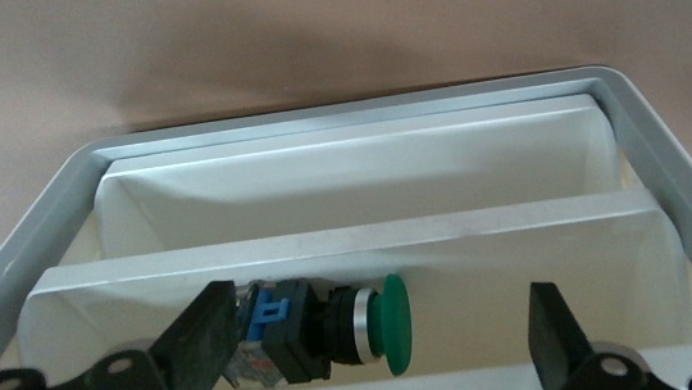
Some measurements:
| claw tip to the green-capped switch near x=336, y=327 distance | 1.5 inches. |
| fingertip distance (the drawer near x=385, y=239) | 1.4 inches. |
